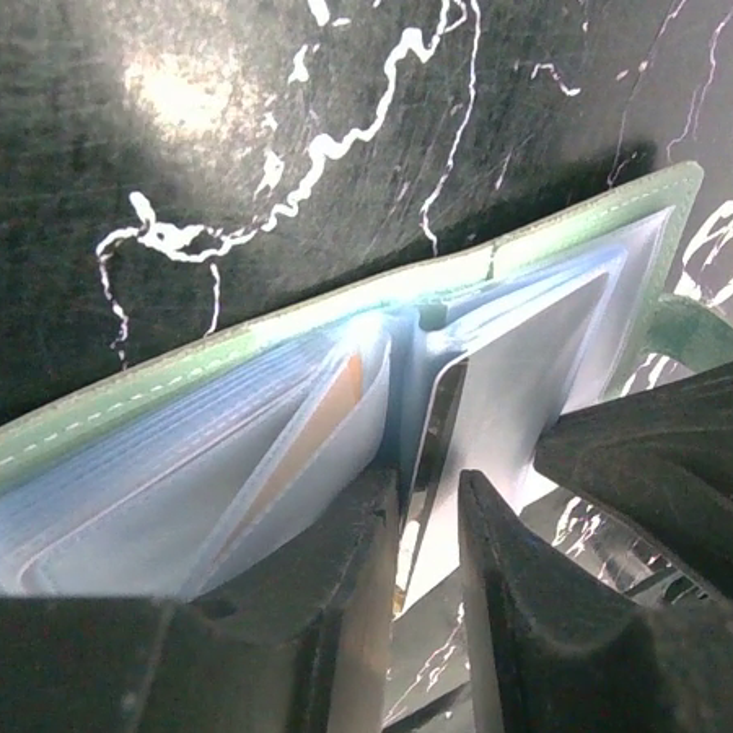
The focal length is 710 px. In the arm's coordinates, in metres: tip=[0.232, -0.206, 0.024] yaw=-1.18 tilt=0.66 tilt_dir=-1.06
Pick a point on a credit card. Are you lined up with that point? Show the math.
Credit card: at (429, 430)
Going straight down, the gripper lands at: (424, 481)
Offset right in the picture ≈ -0.002 m
Offset up in the picture ≈ 0.021 m
Picture right, in the arm's axes = (cos(yaw), sin(yaw)) = (cos(-1.18), sin(-1.18)) = (0.381, -0.925)
Picture up, in the arm's axes = (-sin(yaw), cos(yaw)) = (0.925, 0.381)
Move = offset right × picture right + offset up × picture up = -0.002 × (0.381, -0.925) + 0.021 × (0.925, 0.381) = (0.019, 0.010) m
Target = tip + move = (0.232, -0.206) + (0.019, 0.010) = (0.251, -0.196) m
Length of the move = √(0.019² + 0.010²) = 0.021 m
Lined up (within 0.02 m)? 0.021 ≥ 0.02, so no
